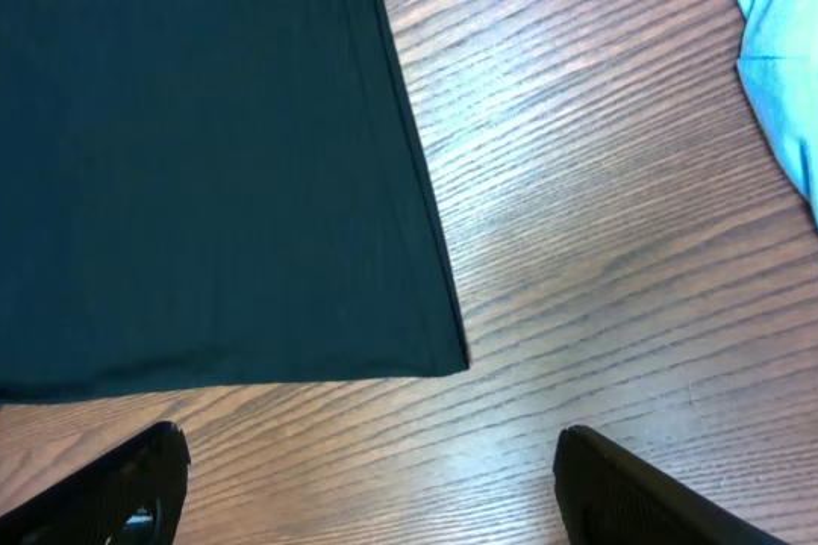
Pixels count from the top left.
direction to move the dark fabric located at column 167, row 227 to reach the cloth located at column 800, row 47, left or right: right
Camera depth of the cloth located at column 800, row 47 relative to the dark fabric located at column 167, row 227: closer.
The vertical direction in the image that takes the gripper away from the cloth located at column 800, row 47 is down.
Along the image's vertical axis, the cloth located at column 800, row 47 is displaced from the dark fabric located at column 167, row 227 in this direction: up.
